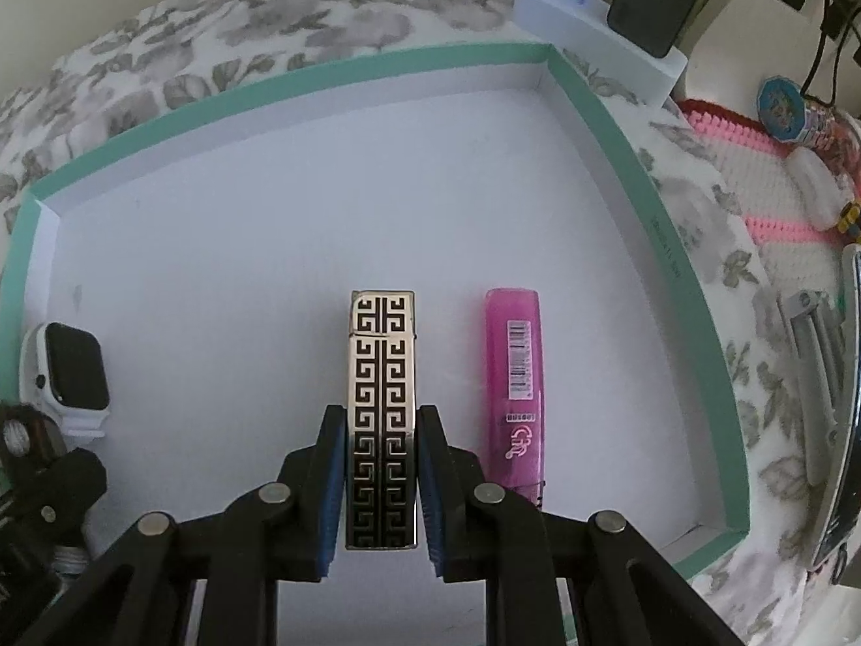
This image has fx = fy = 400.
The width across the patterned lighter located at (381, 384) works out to 1.9 cm.
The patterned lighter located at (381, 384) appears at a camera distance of 11.6 cm.
